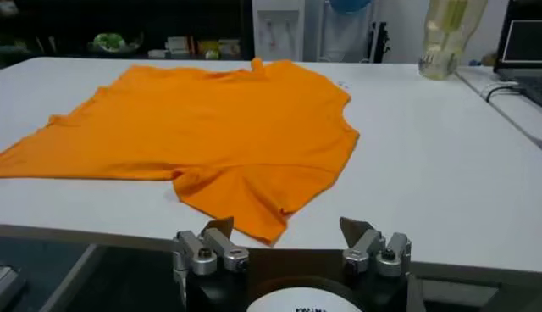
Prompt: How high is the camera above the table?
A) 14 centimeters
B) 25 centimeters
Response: B

